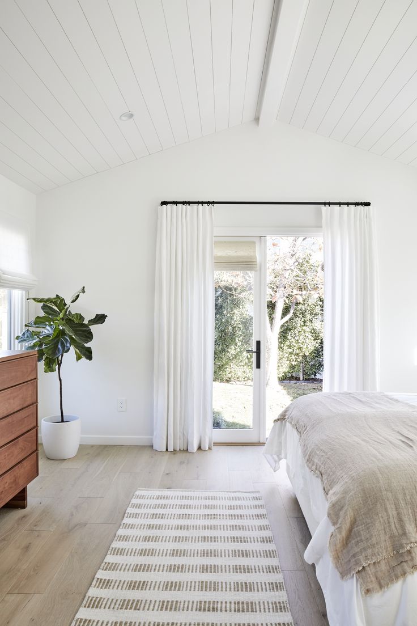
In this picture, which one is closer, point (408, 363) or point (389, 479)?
point (389, 479)

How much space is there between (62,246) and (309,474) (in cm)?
304

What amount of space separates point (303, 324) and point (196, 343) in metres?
2.54

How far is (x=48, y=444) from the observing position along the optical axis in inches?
136

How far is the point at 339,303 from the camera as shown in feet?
12.2

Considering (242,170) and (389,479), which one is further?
(242,170)

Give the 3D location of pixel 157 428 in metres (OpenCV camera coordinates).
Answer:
(-0.48, 1.08, 3.72)

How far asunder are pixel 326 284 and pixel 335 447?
224 centimetres

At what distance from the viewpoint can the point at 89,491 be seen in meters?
2.83

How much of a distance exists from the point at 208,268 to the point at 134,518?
85.8 inches

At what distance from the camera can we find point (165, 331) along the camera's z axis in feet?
12.2

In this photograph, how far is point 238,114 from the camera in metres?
3.70

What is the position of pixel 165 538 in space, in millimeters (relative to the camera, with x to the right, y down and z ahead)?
(-244, 1269, 2248)

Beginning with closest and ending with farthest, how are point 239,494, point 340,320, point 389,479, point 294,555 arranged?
point 389,479
point 294,555
point 239,494
point 340,320

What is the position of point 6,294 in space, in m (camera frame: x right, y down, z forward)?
(-1.80, -0.16, 3.56)

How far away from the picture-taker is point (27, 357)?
261 cm

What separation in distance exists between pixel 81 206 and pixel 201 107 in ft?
4.77

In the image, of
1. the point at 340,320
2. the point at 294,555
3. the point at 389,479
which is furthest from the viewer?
the point at 340,320

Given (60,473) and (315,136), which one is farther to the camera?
(315,136)

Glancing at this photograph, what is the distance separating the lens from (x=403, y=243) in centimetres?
385

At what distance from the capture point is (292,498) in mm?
2756

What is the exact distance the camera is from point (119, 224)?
3869mm

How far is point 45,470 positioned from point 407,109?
403cm
